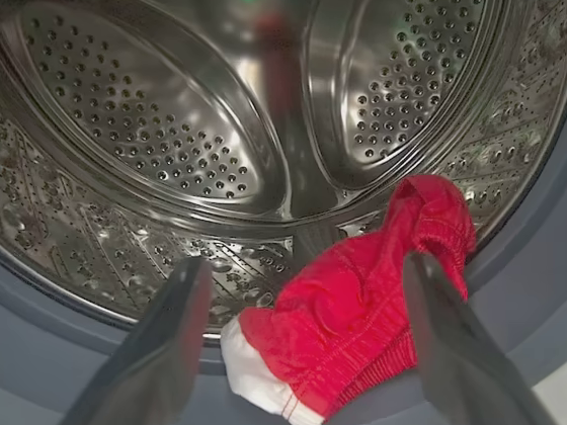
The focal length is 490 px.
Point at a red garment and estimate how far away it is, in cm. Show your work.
Pixel: (345, 321)
Opposite edges: (249, 402), (471, 222)
Size in pixels = sqrt((471 - 249)^2 + (402 - 222)^2) = 286 px
Actual size: about 15.0 cm
Distance from the camera = focal length * actual size / size in pixels = 490 * 15.0 / 286 = 25.7 cm
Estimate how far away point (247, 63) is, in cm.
48.4
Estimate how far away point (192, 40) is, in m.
0.472
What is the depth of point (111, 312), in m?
0.283
